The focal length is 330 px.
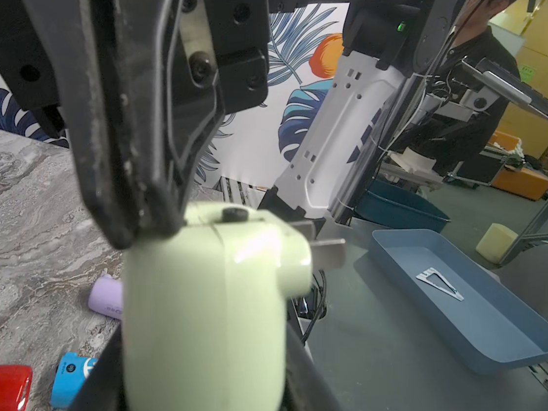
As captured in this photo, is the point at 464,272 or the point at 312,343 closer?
the point at 312,343

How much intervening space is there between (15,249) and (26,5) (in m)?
0.42

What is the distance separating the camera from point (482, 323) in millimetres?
692

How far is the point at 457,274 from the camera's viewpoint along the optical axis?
2.638 feet

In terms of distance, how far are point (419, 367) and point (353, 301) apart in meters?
0.11

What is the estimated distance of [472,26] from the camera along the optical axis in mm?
660

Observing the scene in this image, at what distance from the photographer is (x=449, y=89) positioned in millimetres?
772

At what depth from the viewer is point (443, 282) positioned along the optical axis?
76.0cm

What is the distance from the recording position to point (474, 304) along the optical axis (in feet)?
2.41

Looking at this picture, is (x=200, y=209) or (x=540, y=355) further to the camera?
(x=540, y=355)

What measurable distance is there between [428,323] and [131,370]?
0.66m

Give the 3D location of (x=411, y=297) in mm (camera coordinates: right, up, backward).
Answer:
(234, -146, -679)

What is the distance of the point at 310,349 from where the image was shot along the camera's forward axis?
0.49 metres

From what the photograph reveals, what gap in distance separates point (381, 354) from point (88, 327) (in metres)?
0.41

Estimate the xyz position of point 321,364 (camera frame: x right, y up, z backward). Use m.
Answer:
(0.053, -0.187, -0.477)

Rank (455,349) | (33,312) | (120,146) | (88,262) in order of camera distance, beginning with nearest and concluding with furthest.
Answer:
(120,146) < (33,312) < (88,262) < (455,349)

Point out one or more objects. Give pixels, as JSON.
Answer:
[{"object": "plug", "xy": [325, 242]}]

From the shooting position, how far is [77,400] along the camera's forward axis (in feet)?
0.23
